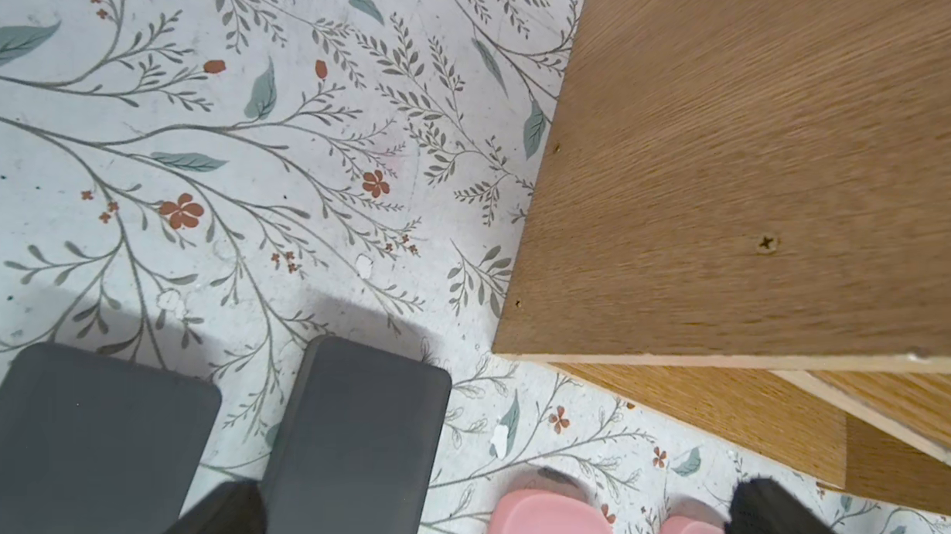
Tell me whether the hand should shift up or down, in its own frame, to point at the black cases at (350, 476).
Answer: down
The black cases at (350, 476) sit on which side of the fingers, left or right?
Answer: left
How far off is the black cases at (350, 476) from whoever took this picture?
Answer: 218 mm
